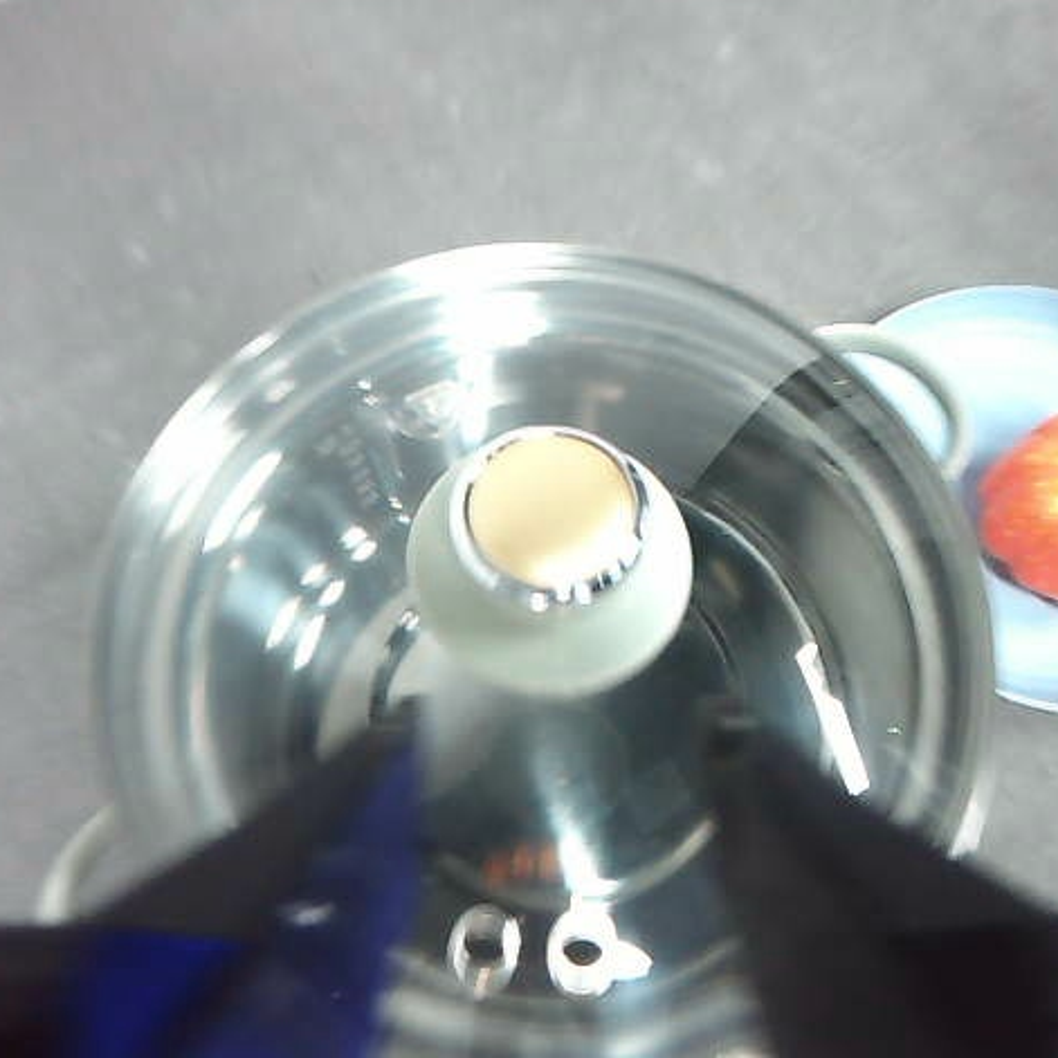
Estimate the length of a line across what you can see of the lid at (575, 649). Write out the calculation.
Real span ≈ 23.6 cm
Edge pixels: (99, 649), (987, 649)
Apparent span = 987 − 99 = 888 px
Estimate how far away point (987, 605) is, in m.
0.278
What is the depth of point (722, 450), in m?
0.325
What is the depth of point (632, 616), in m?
0.239
